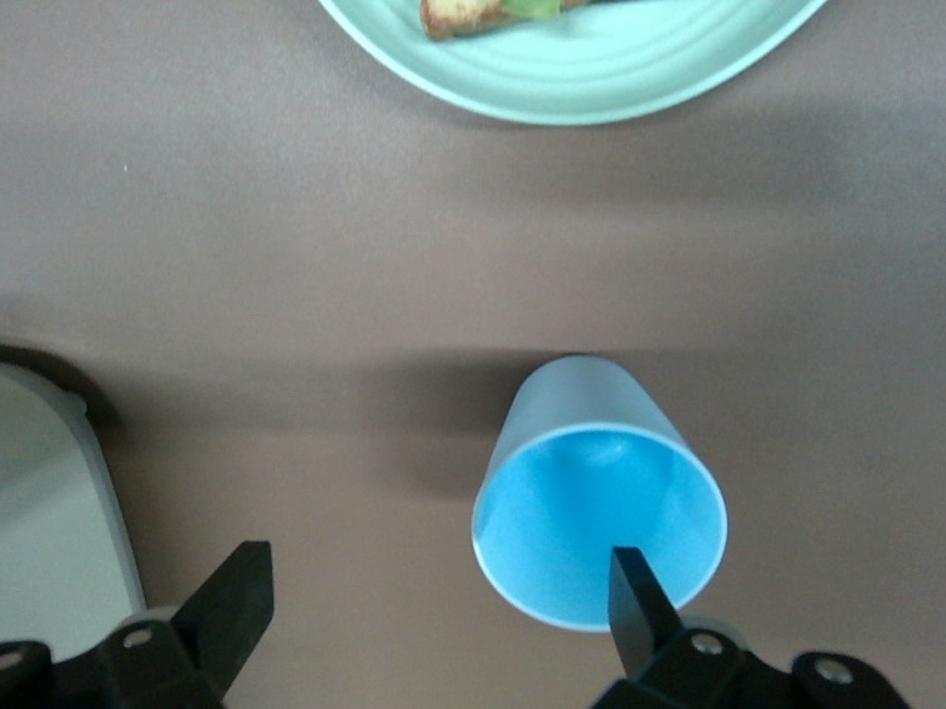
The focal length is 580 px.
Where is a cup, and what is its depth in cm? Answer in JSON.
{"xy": [593, 473], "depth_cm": 25.6}
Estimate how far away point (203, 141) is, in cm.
22.2
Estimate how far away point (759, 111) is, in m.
0.203
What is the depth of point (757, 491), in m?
0.259
